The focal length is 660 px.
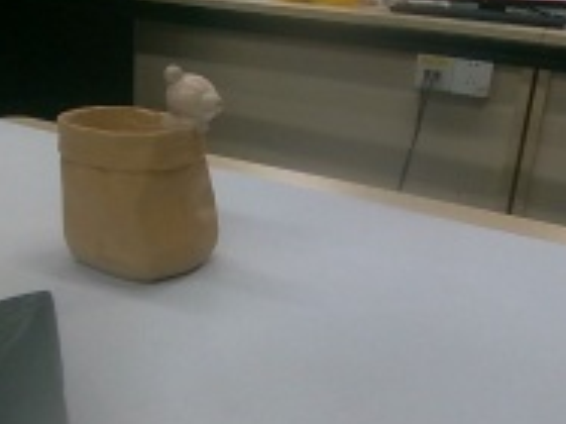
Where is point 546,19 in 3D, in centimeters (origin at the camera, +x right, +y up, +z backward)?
(63.6, 46.1, -159.0)

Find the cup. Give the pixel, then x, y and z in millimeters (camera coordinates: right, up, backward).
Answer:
(137, 195), at (-71, 8, -333)

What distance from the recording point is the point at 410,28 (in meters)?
1.46

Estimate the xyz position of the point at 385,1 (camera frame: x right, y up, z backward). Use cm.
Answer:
(29.3, 58.8, -189.2)

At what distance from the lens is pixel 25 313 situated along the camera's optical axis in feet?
0.25

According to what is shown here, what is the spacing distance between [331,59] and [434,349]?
137.1 cm

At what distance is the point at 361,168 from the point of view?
1.65 meters

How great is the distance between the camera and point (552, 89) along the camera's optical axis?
142.0 cm

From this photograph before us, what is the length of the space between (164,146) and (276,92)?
1.38 m

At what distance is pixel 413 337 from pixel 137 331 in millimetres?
128

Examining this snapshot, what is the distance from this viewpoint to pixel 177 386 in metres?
0.26

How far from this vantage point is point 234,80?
1728 mm

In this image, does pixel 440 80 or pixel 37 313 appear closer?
pixel 37 313

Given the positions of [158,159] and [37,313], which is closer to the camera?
[37,313]

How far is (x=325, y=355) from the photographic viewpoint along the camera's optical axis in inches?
11.32

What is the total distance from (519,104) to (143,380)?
1.35 metres

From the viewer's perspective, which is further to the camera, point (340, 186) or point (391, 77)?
point (391, 77)

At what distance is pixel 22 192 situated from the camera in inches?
18.66
